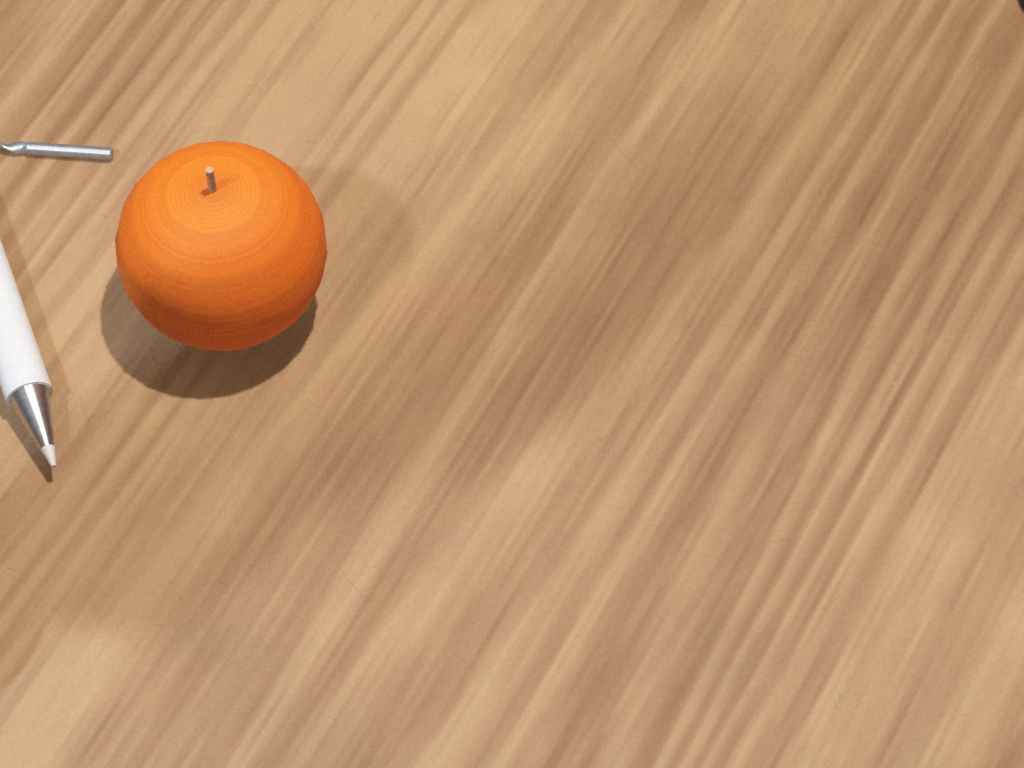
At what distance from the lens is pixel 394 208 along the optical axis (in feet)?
3.174

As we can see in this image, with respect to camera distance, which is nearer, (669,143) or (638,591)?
(638,591)

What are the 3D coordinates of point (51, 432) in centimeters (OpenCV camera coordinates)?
(-14.0, 1.5, 91.3)

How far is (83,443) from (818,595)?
9.04 inches

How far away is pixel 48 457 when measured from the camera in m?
0.909

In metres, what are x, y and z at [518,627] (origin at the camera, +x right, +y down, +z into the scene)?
(0.002, 0.072, 0.887)

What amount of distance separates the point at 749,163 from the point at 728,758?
0.697ft

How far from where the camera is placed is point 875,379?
932 mm

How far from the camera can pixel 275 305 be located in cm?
90.5

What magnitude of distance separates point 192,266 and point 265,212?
0.027 metres

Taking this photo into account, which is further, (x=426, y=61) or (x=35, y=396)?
(x=426, y=61)

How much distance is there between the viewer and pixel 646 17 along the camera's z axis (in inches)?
39.70

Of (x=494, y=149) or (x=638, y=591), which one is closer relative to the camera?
(x=638, y=591)

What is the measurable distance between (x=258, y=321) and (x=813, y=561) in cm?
18.2

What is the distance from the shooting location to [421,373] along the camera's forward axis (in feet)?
3.064

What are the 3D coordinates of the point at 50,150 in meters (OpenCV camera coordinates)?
(-0.150, -0.076, 0.976)

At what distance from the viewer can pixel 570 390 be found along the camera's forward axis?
0.930 m

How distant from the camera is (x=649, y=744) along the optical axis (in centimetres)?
86.6

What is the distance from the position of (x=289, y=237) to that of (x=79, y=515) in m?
0.106

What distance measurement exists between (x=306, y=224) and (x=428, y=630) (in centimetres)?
12.9

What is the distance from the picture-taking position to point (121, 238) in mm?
910
